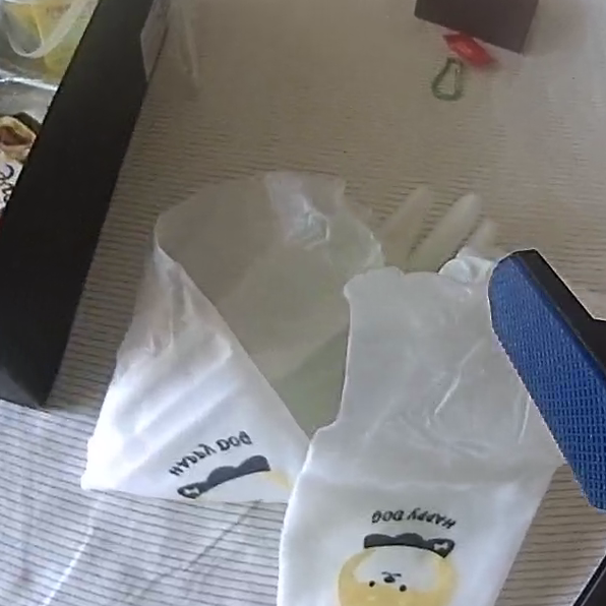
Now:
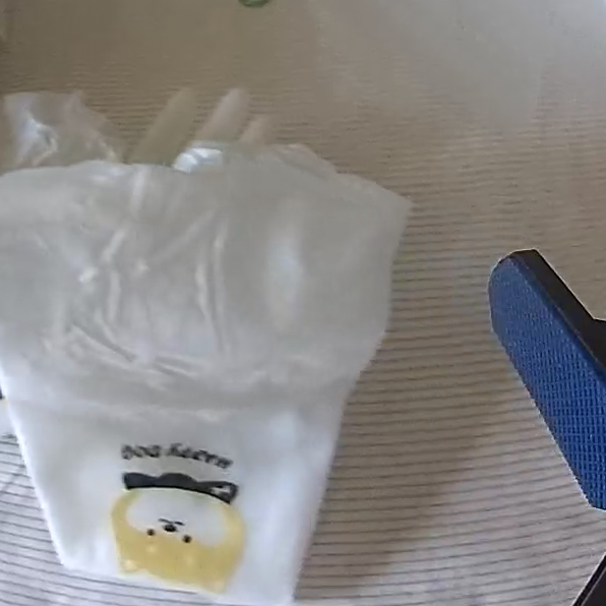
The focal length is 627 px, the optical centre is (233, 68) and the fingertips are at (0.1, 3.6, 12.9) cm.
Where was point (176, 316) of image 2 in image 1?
[492, 411]
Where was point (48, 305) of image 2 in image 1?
[385, 400]
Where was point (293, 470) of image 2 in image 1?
[503, 529]
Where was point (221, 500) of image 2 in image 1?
[439, 555]
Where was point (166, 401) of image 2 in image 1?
[441, 476]
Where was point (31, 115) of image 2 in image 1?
[304, 200]
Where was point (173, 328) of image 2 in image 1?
[486, 420]
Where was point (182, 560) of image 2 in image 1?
out of view
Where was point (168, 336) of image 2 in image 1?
[478, 426]
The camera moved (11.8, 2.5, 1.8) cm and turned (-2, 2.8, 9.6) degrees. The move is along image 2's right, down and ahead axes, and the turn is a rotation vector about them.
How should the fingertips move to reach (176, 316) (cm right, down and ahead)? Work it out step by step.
Match in image 1: (492, 411)
Lens distortion: too large to triangulate
Depth ≈ 17.6 cm
Right of the camera ≈ -1.7 cm
Down from the camera ≈ 7.4 cm
Offset = (right, down, depth) - fingertips = (-1.7, 7.4, 17.6) - (0.1, 3.6, 12.9) = (-1.8, 3.8, 4.7) cm
Is that point where the fingertips would close? no
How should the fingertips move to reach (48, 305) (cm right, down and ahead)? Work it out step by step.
Match in image 1: (385, 400)
Lens distortion: too large to triangulate
Depth ≈ 17.7 cm
Right of the camera ≈ -5.7 cm
Down from the camera ≈ 7.3 cm
Offset = (right, down, depth) - fingertips = (-5.7, 7.3, 17.7) - (0.1, 3.6, 12.9) = (-5.8, 3.7, 4.8) cm
Is that point where the fingertips would close? no
